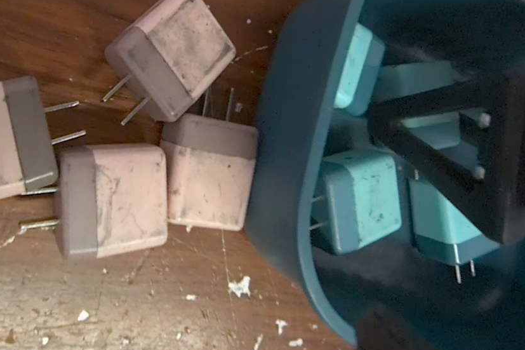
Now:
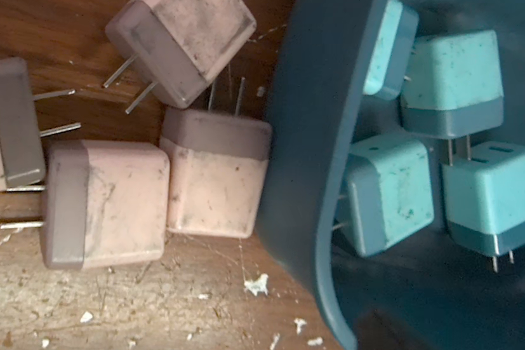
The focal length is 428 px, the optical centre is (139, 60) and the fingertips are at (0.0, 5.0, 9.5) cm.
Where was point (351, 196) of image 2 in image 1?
[328, 196]
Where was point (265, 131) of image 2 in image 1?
[252, 134]
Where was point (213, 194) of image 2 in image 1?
[208, 188]
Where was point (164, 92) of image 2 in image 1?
[156, 107]
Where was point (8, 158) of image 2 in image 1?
[25, 164]
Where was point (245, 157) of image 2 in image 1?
[236, 156]
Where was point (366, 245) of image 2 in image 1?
[342, 243]
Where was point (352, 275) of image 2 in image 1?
[329, 275]
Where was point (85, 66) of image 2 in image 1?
[84, 83]
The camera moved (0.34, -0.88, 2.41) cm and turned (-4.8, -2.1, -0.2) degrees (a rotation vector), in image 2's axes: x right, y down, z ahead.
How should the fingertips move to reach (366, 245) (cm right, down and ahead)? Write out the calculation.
Match in image 1: (342, 243)
Lens distortion: small
Corrected for the turn = (342, 243) rotated by (4.8, 2.1, 0.2) degrees = (354, 206)
Disparity in y = 206 - 245 = -39 px
Pixels from centre = 206 - 60 = 146 px
Depth = (focal length × move down - pixels from centre × move ahead) / disparity = (428 × (-0.88) - 146 × 2.41) / (-39) = (-376.64 - 351.86) / (-39) = -728.5 / (-39) = 18.7 cm
Right of the camera ≈ 9.9 cm
Down from the camera ≈ 7.5 cm
From the fingertips = (right, down, depth) - fingertips = (9.9, 7.5, 18.7) - (0.0, 5.0, 9.5) = (9.9, 2.5, 9.2) cm
Would the fingertips close on that exact spot? no
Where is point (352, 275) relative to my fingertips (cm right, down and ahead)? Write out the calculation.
Match in image 1: (329, 275)
Lens distortion: small
Corrected for the turn = (329, 275) rotated by (4.8, 2.1, 0.2) degrees = (340, 236)
Disparity in y = 236 - 275 = -39 px
Pixels from centre = 236 - 60 = 176 px
Depth = (focal length × move down - pixels from centre × move ahead) / disparity = (428 × (-0.88) - 176 × 2.41) / (-39) = (-376.64 - 424.16) / (-39) = -800.8 / (-39) = 20.5 cm
Right of the camera ≈ 10.2 cm
Down from the camera ≈ 9.6 cm
From the fingertips = (right, down, depth) - fingertips = (10.2, 9.6, 20.5) - (0.0, 5.0, 9.5) = (10.2, 4.6, 11.0) cm
Would the fingertips close on that exact spot? no
